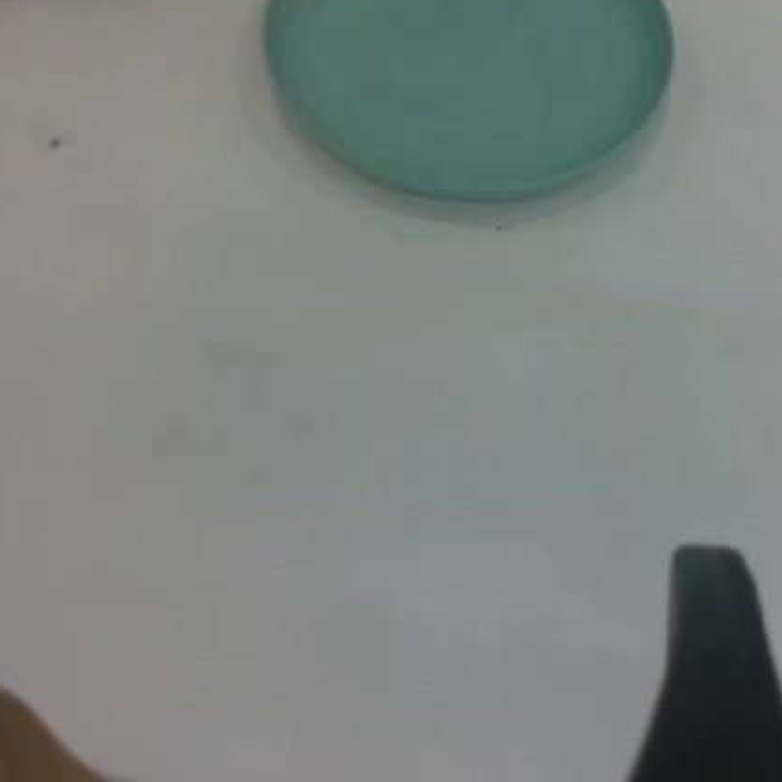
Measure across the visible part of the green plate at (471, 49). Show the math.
Actual size ≈ 20.3 cm
Opposite edges: (267, 50), (671, 50)
Size in pixels = 671 - 267 = 404 px
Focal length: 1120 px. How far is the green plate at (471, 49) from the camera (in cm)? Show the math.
Depth = focal length * actual size / size in pixels = 1120 * 20.3 / 404 = 56.3 cm
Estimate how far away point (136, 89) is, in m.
0.558
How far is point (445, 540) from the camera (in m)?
0.449
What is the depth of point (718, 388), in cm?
49.2
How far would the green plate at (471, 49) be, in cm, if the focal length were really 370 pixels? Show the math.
Depth = focal length * actual size / size in pixels = 370 * 20.3 / 404 = 18.6 cm
